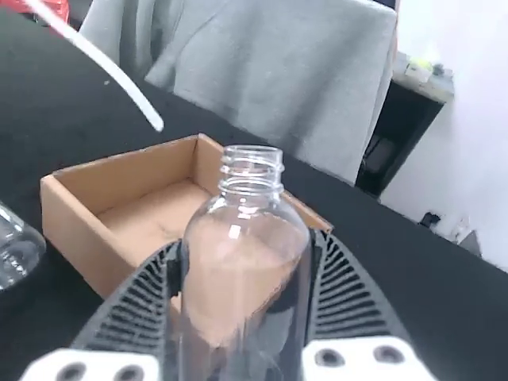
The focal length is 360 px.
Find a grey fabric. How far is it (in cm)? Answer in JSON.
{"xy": [295, 71], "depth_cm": 45.7}
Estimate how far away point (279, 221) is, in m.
0.115
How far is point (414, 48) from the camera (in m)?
1.022
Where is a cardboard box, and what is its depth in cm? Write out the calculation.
Location: (113, 209)
Opposite edges: (59, 250), (202, 135)
Size in pixels = sqrt((202 - 59)^2 + (250 - 135)^2) = 184 px
Physical size: about 15.5 cm
Depth = focal length * physical size / size in pixels = 360 * 15.5 / 184 = 30.3 cm
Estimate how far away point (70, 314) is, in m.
0.218
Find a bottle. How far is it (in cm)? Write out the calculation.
Location: (246, 263)
Opposite edges: (182, 262), (309, 266)
Size in pixels = sqrt((309 - 182)^2 + (266 - 262)^2) = 127 px
Physical size: about 4.1 cm
Depth = focal length * physical size / size in pixels = 360 * 4.1 / 127 = 11.6 cm
